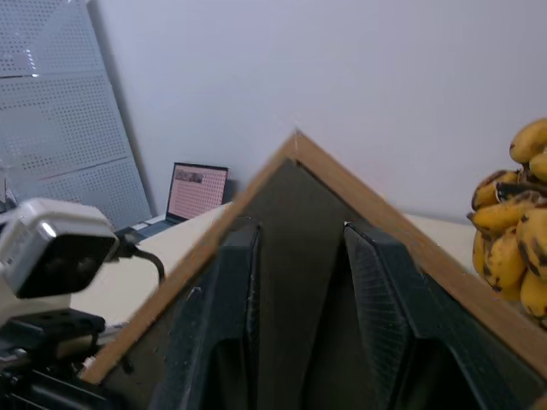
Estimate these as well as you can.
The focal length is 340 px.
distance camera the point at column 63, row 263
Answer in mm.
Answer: 170 mm.
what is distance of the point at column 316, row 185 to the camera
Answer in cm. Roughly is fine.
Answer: 12 cm.
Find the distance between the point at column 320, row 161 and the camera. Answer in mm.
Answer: 123 mm.
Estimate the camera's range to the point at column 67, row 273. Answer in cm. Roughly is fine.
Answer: 18 cm.
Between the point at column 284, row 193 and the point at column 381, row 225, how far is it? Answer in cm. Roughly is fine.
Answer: 4 cm.
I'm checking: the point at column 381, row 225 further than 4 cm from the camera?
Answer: Yes.
